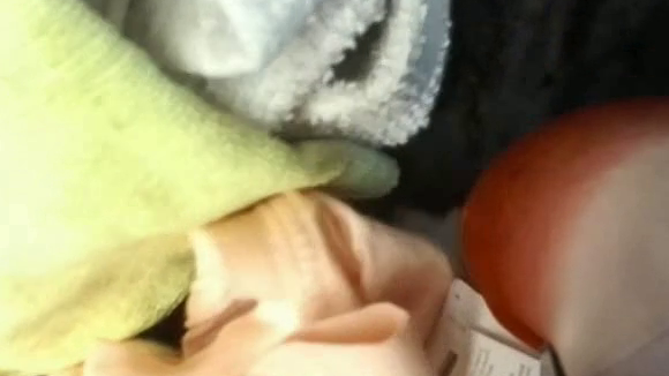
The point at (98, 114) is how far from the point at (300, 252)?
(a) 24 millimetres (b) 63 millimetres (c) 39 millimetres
(b)
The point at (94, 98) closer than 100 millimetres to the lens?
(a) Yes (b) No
(b)
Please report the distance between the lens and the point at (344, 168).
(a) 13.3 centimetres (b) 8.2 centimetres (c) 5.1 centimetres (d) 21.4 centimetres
(d)
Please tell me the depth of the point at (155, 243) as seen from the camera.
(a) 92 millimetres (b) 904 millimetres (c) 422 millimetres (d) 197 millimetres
(d)
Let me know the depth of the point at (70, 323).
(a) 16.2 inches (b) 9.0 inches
(b)
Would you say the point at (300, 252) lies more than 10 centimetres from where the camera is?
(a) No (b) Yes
(b)
